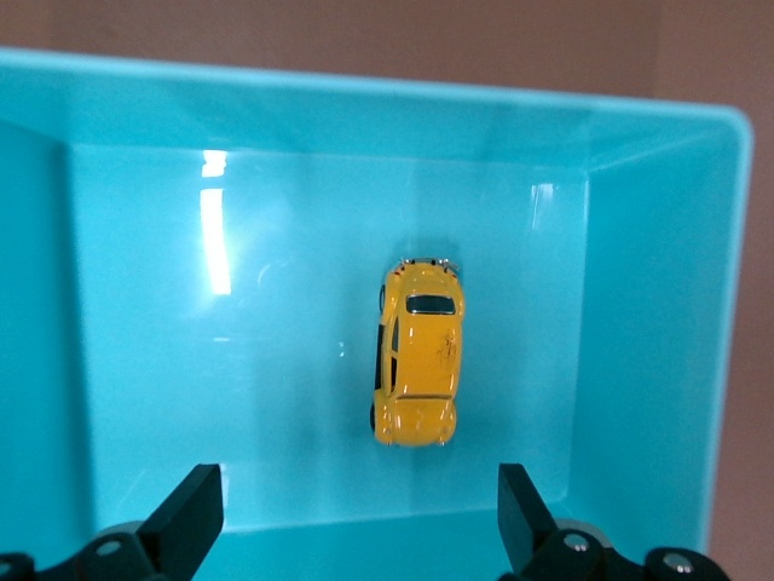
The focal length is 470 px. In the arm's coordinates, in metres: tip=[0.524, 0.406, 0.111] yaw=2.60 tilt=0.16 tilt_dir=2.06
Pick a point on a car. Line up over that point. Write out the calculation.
Car: pixel (419, 355)
Where the gripper would land: (346, 370)
Gap right in the picture ~ 0.036 m
Gap up in the picture ~ 0.018 m
Picture right, in the arm's axes = (cos(yaw), sin(yaw)) = (cos(2.60), sin(2.60)) = (-0.857, 0.516)
Picture up, in the arm's axes = (-sin(yaw), cos(yaw)) = (-0.516, -0.857)
Move = gap right * picture right + gap up * picture up = 0.036 * (-0.857, 0.516) + 0.018 * (-0.516, -0.857) = (-0.040, 0.003) m
Goal = tip + move = (0.524, 0.406) + (-0.040, 0.003) = (0.484, 0.409) m
Distance to move = sqrt((-0.040)**2 + 0.003**2) = 0.040 m
Lined up before moving (within 0.02 m)? 0.040 >= 0.02, so no
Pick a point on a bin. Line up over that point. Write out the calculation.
Bin: pixel (658, 363)
Where the gripper would land: (346, 370)
Gap right in the picture ~ 0.157 m
Gap up in the picture ~ 0.010 m
Picture right, in the arm's axes = (cos(yaw), sin(yaw)) = (cos(2.60), sin(2.60)) = (-0.857, 0.516)
Picture up, in the arm's axes = (-sin(yaw), cos(yaw)) = (-0.516, -0.857)
Move = gap right * picture right + gap up * picture up = 0.157 * (-0.857, 0.516) + 0.010 * (-0.516, -0.857) = (-0.140, 0.072) m
Goal = tip + move = (0.524, 0.406) + (-0.140, 0.072) = (0.384, 0.478) m
Distance to move = sqrt((-0.140)**2 + 0.072**2) = 0.157 m
Lined up before moving (within 0.02 m)? 0.157 >= 0.02, so no
